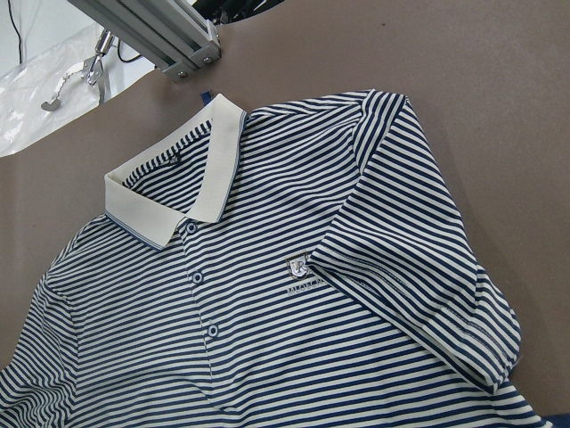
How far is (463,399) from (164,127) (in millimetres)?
378

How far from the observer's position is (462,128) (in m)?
0.317

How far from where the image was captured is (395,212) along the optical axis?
1.036ft

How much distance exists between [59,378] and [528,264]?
0.456 meters

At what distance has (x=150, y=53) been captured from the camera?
406mm

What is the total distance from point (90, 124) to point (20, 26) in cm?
51.4

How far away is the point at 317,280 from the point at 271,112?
0.163 metres

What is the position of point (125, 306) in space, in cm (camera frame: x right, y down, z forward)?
(-16.3, 9.5, 41.7)

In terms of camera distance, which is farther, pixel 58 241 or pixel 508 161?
pixel 58 241

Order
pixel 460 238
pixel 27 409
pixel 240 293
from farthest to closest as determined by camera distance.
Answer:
pixel 27 409 → pixel 240 293 → pixel 460 238

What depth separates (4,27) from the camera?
0.854 metres

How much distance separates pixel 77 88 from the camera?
69.7 centimetres

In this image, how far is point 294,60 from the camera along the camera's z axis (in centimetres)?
39.6

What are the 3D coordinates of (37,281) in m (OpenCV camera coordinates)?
(-0.296, 0.082, 0.490)

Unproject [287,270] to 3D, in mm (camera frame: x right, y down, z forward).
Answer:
(1, 50, 352)

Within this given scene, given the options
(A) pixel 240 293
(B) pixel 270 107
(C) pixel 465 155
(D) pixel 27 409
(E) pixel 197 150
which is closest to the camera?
(C) pixel 465 155

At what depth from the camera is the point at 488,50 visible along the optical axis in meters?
0.320

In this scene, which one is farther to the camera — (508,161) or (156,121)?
(156,121)

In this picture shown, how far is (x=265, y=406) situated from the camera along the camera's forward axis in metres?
0.331

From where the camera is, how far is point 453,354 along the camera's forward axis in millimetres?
269

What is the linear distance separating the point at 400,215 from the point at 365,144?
0.062 metres

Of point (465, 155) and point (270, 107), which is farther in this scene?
point (270, 107)

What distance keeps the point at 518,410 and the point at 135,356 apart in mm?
321
